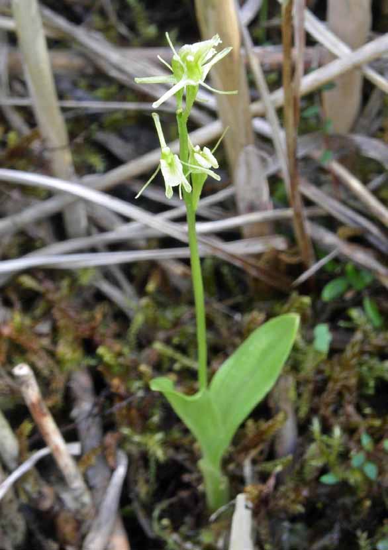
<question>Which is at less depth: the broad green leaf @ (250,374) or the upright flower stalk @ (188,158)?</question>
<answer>The upright flower stalk.</answer>
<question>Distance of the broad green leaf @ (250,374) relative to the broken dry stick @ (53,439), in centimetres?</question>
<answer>About 3.7 cm.</answer>
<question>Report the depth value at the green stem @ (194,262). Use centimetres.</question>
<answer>About 14.5 cm.</answer>
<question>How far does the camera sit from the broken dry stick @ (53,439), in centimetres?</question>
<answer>About 16.5 cm.</answer>
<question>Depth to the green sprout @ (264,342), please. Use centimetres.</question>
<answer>About 16.1 cm.</answer>
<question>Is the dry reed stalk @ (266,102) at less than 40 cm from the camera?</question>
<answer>Yep.</answer>
